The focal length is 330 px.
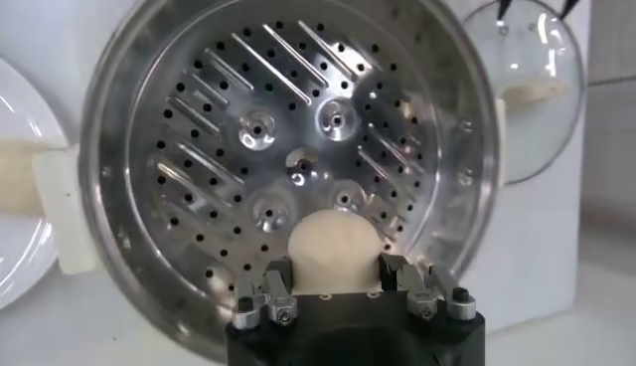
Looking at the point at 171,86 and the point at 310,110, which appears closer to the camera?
the point at 171,86

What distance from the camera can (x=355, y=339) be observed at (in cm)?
13.1

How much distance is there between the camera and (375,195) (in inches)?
12.54

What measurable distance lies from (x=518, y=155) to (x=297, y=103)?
0.420 meters

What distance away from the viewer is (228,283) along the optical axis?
0.290m

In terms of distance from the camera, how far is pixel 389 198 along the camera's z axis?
0.322 m

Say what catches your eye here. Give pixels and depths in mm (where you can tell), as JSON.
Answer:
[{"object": "baozi", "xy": [335, 251]}, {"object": "perforated tray", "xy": [267, 149], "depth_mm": 283}]

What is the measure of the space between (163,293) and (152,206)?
0.070 m

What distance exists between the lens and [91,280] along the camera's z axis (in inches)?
15.70

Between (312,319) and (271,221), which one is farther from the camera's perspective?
(271,221)

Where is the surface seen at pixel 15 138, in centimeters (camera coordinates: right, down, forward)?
(-32.2, -5.3, 34.2)

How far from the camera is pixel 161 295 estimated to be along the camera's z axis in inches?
8.98

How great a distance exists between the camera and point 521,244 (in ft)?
1.881

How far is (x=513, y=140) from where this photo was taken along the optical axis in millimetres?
521

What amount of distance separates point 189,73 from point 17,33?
235 mm

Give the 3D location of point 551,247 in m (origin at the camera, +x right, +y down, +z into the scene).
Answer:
(0.421, 0.106, 0.593)

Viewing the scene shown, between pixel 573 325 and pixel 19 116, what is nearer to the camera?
pixel 19 116

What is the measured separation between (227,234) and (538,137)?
518 mm
